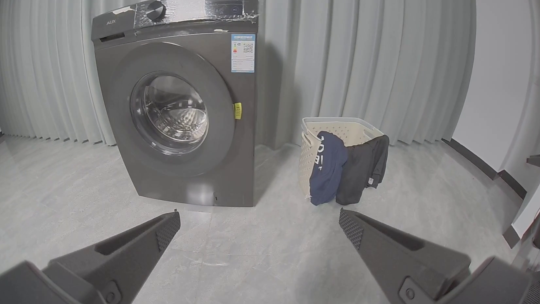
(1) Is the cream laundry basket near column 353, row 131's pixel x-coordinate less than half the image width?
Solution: No
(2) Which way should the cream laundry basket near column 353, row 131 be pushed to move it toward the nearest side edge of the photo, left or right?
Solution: Right
